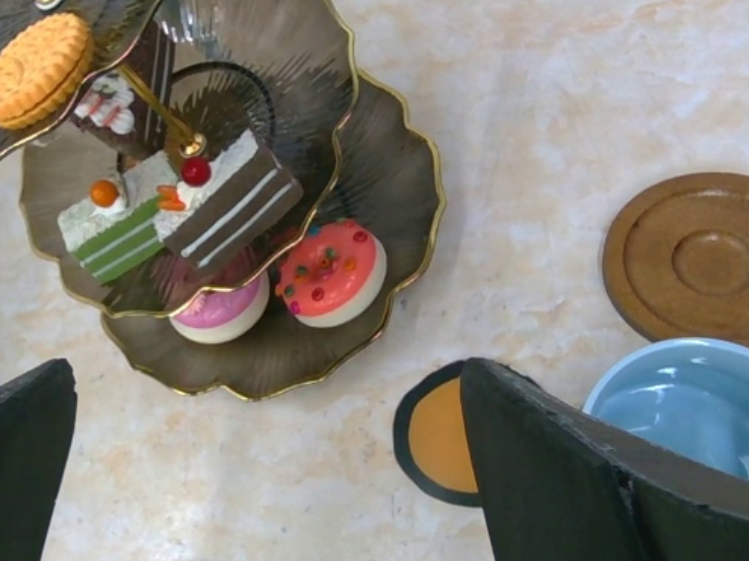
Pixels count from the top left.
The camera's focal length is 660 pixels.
the light blue mug ahead of fingertips along the gripper's axis (cm): 8
L/R of the light blue mug w.r.t. gripper: right
the brown coaster @ 724,257 left or right of hand: right
